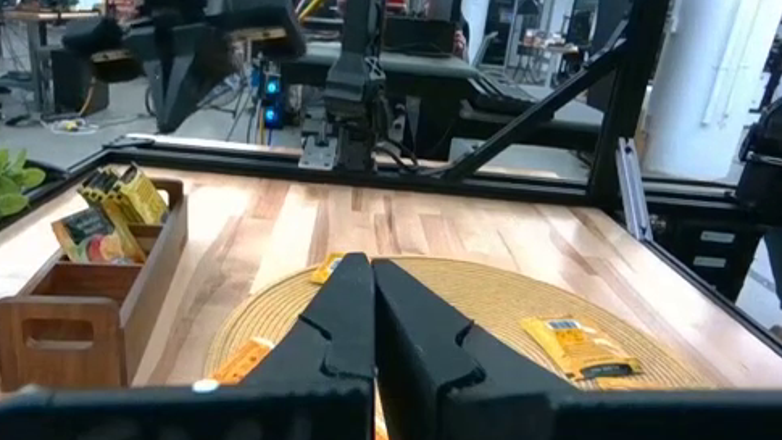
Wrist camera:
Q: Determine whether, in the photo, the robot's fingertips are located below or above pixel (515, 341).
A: above
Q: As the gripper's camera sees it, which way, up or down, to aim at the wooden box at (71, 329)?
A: down
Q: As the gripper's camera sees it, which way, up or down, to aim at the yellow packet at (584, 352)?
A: down
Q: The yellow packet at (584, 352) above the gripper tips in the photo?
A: no
